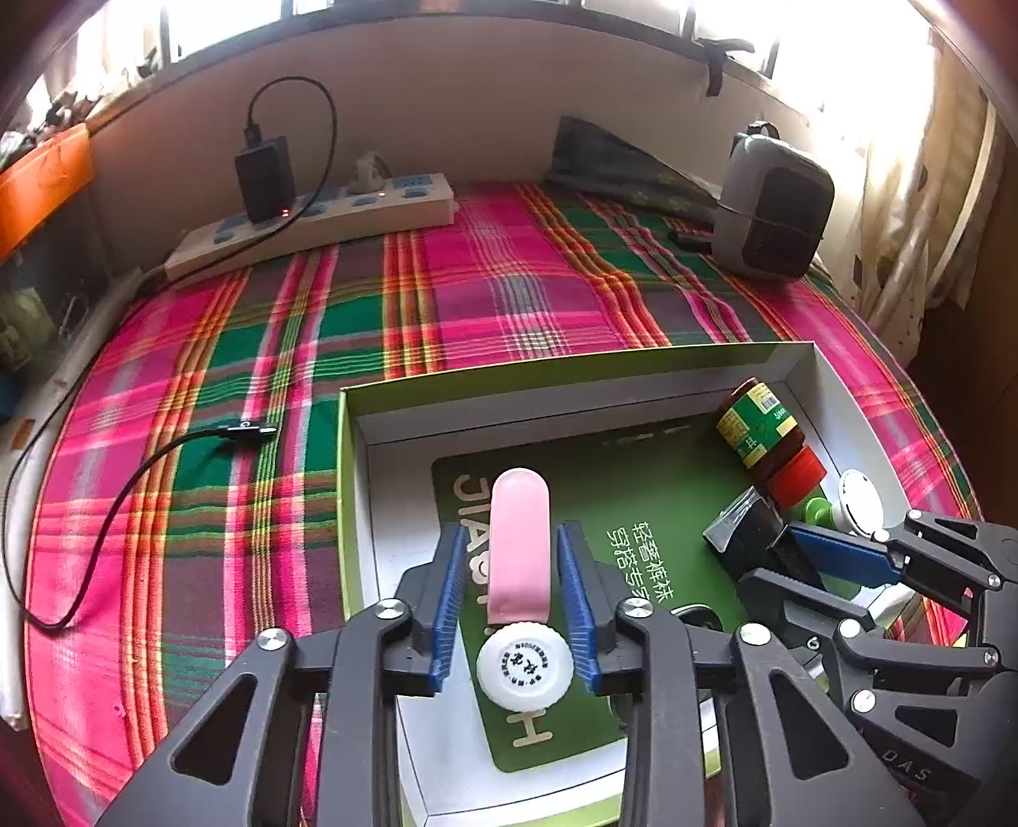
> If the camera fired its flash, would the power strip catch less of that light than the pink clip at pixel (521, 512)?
Yes.
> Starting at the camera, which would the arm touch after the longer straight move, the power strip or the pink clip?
The power strip.
